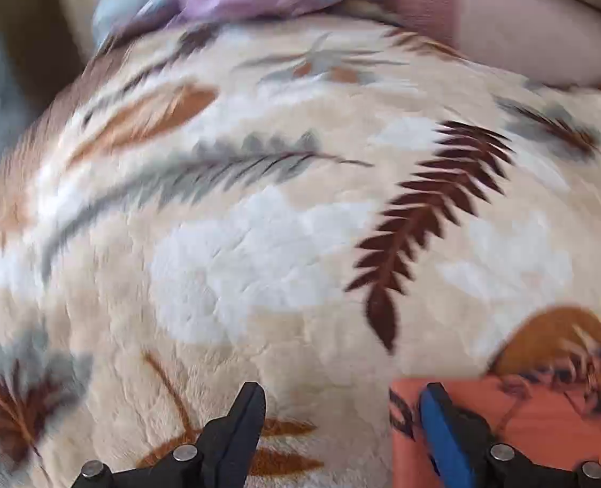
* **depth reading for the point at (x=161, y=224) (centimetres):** 19.6
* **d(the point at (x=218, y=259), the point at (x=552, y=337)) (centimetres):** 19.0
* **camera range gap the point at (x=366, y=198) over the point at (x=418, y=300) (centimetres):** 4.2
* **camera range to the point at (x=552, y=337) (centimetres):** 13.5
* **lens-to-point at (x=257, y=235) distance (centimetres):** 18.4
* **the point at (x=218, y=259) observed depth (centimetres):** 17.6
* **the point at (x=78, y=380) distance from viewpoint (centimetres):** 13.4
